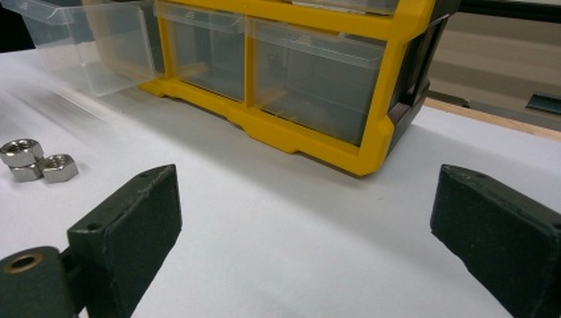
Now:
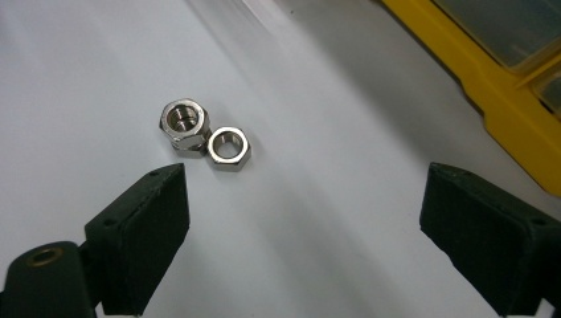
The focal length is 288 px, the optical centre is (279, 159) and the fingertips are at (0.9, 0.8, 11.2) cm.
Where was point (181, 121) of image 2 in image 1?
[16, 147]
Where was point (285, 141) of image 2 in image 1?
[107, 163]
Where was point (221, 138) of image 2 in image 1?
[52, 160]
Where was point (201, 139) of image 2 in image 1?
[32, 159]
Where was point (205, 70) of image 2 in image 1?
[52, 141]
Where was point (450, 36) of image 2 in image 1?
[211, 97]
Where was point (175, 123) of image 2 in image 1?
[10, 149]
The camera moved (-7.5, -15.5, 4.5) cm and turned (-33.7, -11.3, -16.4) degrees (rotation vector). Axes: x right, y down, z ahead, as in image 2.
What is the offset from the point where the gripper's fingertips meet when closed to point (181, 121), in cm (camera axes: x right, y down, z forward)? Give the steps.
Match in image 1: (16, 147)
Lens distortion: small
Corrected for the turn = (16, 147) rotated by (33.7, 11.3, 16.4) degrees = (87, -115)
Shift in y = -115 - 121 = -236 px
Pixels from centre = -115 - 159 = -274 px
Depth = (focal length × move down - pixels from centre × move ahead) / shift = (288 × (-15.5) - (-274) × 4.5) / (-236) = (-4464 - (-1233)) / (-236) = -3231 / (-236) = 13.7 cm
Right of the camera = (x - centre x) × depth / focal length = (181 - 279) × 13.7 / 288 = -4.7 cm
Down from the camera = (y - centre y) × depth / focal length = (121 - 159) × 13.7 / 288 = -1.8 cm
From the fingertips = (right, down, depth) - fingertips = (-4.7, -1.8, 13.7) - (0.9, 0.8, 11.2) = (-5.6, -2.6, 2.5) cm
Between the fingers? no
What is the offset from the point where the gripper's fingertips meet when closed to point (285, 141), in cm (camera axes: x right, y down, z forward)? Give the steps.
Match in image 1: (107, 163)
Lens distortion: small
Corrected for the turn = (107, 163) rotated by (33.7, 11.3, 16.4) degrees = (180, -68)
Shift in y = -68 - 141 = -209 px
Pixels from centre = -68 - 159 = -227 px
Depth = (focal length × move down - pixels from centre × move ahead) / shift = (288 × (-15.5) - (-227) × 4.5) / (-209) = (-4464 - (-1021.5)) / (-209) = -3442.5 / (-209) = 16.5 cm
Right of the camera = (x - centre x) × depth / focal length = (285 - 279) × 16.5 / 288 = 0.3 cm
Down from the camera = (y - centre y) × depth / focal length = (141 - 159) × 16.5 / 288 = -1.0 cm
From the fingertips = (right, down, depth) - fingertips = (0.3, -1.0, 16.5) - (0.9, 0.8, 11.2) = (-0.6, -1.8, 5.3) cm
Between the fingers? no
